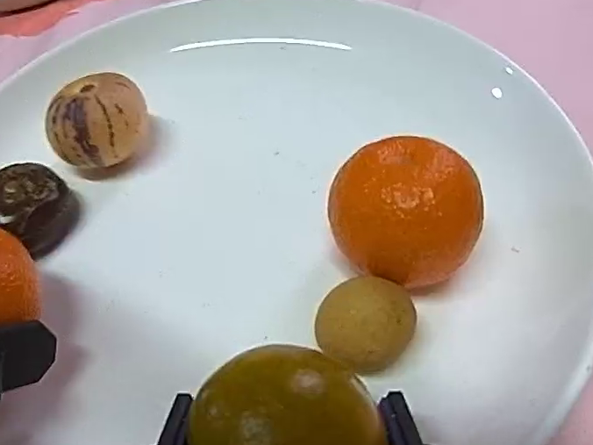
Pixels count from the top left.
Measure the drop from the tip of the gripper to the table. 2.2 centimetres.
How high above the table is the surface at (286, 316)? 0.0 centimetres.
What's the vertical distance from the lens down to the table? 14.9 centimetres.
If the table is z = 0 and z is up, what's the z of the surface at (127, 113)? 2.8 centimetres.
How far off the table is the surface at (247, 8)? 2.0 centimetres.
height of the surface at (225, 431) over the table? 5.6 centimetres.
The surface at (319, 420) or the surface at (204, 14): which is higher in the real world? The surface at (319, 420).
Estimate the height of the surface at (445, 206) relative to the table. 3.8 centimetres.
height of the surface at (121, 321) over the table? 0.0 centimetres.
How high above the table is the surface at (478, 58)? 2.3 centimetres.
